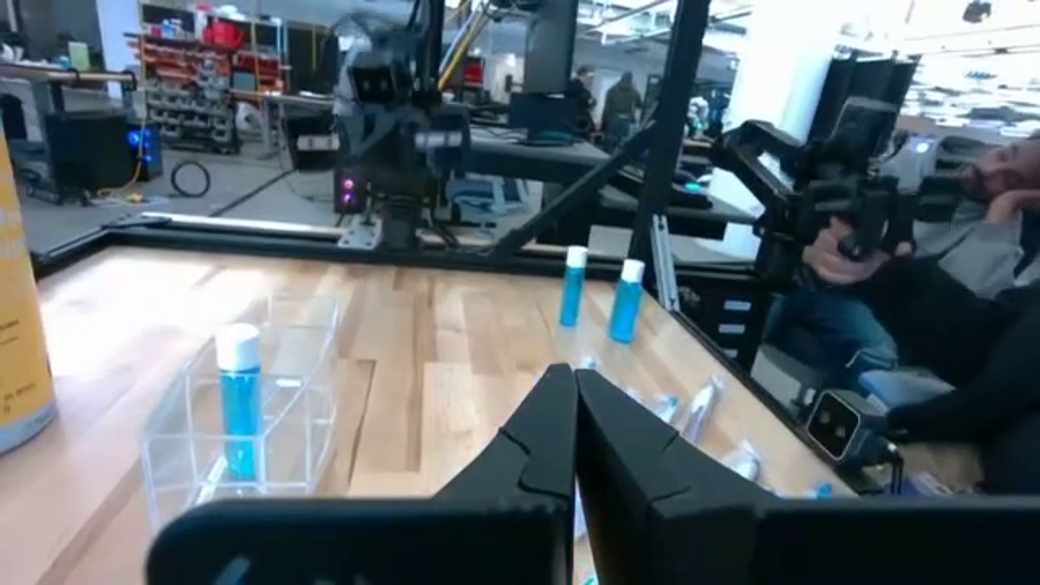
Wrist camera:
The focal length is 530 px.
(1) how far away is the blue bottle at pixel (239, 335) from the camera in this shot
Solution: about 12.0 inches
(2) Estimate the physical length of the blue bottle at pixel (239, 335) from the picture.
Solution: about 3.8 inches
